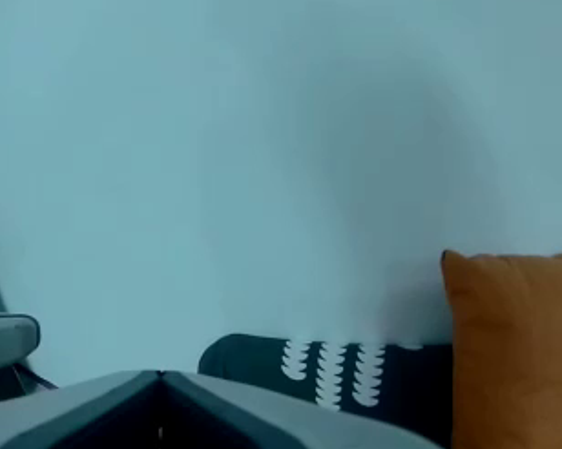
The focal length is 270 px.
Query: Depth to point x=349, y=183, please.
Result: 0.464 meters
Query: Which has more distance from the camera: point x=166, y=362 or point x=114, y=156?
Result: point x=166, y=362
Query: What is the depth value of point x=35, y=106?
Result: 0.561 meters
Query: hey which is further back, point x=318, y=92 or point x=128, y=163
Result: point x=128, y=163
Query: What distance is point x=176, y=249 from the camera at?
Result: 0.560 meters
Query: Not the pixel distance, the real one: how far is point x=318, y=92 from point x=349, y=183?
Result: 0.149 meters
